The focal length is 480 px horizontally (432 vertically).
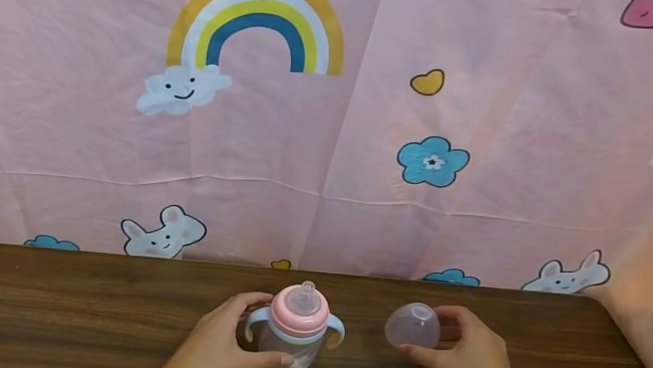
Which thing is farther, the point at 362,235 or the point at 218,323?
the point at 362,235

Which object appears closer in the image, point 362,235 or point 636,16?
point 636,16

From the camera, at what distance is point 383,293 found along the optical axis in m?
0.721

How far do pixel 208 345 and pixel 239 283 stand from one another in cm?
21.9

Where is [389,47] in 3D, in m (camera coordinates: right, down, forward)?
(0.061, -0.151, 0.502)

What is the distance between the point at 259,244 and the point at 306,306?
8.28 inches

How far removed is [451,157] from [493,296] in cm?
30.8

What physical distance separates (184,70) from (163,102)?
4.8 cm

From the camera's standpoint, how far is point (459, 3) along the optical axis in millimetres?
482

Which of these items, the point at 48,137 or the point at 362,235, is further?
the point at 362,235

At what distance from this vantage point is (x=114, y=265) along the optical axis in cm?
65.7

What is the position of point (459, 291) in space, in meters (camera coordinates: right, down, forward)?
(0.202, 0.184, 0.768)

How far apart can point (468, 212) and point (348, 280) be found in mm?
205

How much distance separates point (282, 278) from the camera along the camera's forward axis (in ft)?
2.305

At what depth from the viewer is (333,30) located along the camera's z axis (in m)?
0.493

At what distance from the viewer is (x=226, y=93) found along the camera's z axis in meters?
0.539

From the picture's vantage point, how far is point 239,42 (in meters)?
0.498

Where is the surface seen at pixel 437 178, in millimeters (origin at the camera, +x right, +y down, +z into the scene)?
(134, -7, 618)

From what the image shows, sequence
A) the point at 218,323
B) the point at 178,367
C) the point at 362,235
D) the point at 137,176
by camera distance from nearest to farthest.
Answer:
the point at 178,367 → the point at 218,323 → the point at 137,176 → the point at 362,235

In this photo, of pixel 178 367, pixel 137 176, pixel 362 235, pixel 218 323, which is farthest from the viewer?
pixel 362 235

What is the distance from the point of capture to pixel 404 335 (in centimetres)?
58.8

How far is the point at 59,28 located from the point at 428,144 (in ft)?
1.387

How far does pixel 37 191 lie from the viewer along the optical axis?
58.4cm
